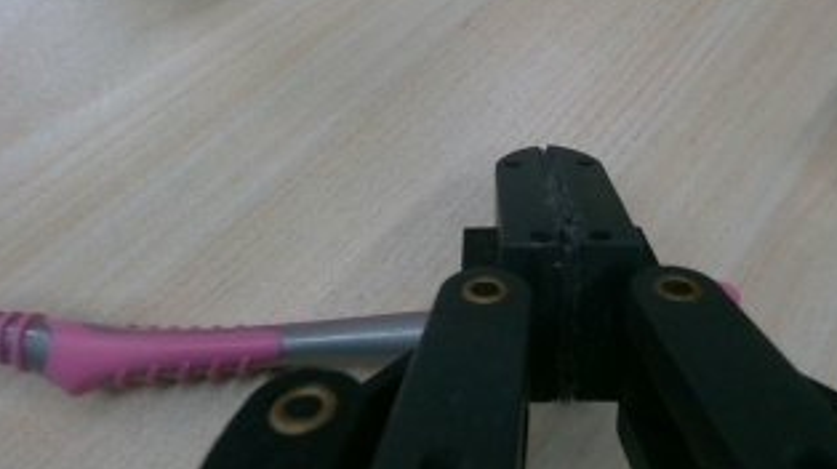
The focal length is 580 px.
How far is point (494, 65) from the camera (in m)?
0.135
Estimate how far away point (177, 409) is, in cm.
10.0
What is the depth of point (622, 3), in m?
0.145
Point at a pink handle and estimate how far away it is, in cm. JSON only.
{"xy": [118, 358], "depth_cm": 9.4}
